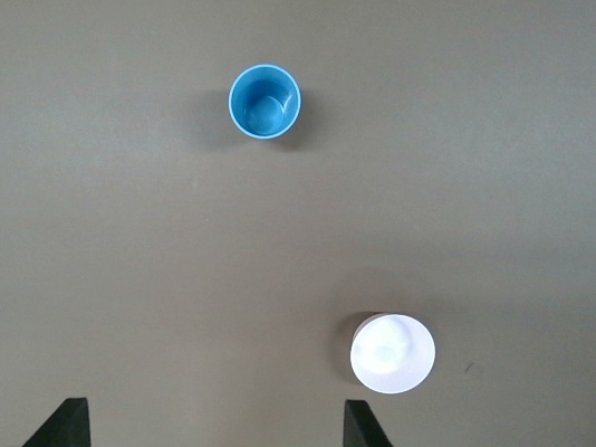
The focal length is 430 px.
I'm wondering whether the pink bowl near (393, 352) is less wide than 22 cm. Return JSON.
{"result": true}
How far is the pink bowl near (393, 352) from me, looking through this camera, in cm? Return JSON.
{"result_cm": 63.6}
